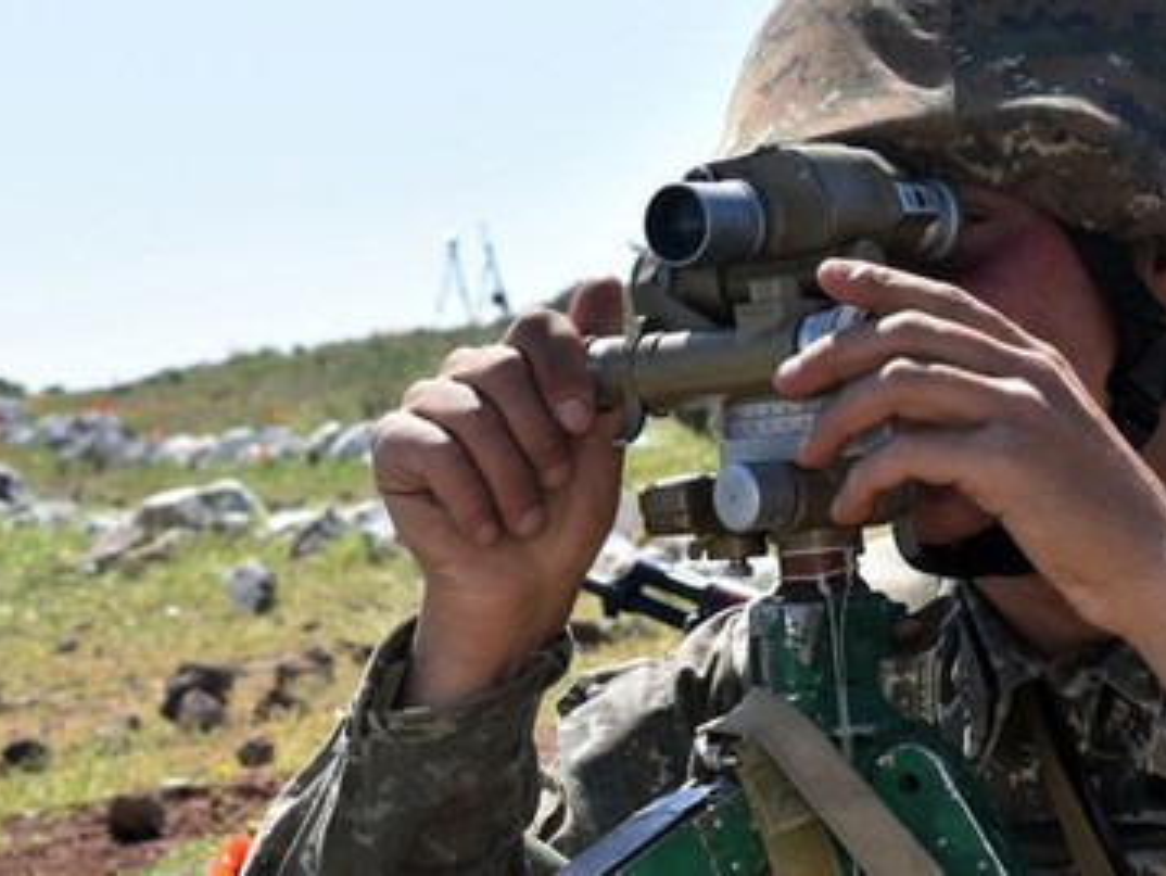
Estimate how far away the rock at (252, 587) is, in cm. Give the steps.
Endpoints: (252, 559), (252, 614)
True span ~ 31.4 cm
Apparent span = 614 - 559 = 55 px
Focal length ~ 2680 px
Depth = focal length * true span / apparent span = 2680 * 31.4 / 55 = 1530.0 cm
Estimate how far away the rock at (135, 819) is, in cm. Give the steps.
Endpoints: (104, 819), (166, 819)
True span ~ 21.0 cm
Apparent span = 166 - 104 = 62 px
Depth = focal length * true span / apparent span = 2680 * 21.0 / 62 = 907.7 cm
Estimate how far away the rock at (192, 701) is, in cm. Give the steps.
Endpoints: (203, 663), (189, 728)
True span ~ 29.3 cm
Apparent span = sqrt((203 - 189)**2 + (728 - 663)**2) = 66 px
Depth = focal length * true span / apparent span = 2680 * 29.3 / 66 = 1189.8 cm
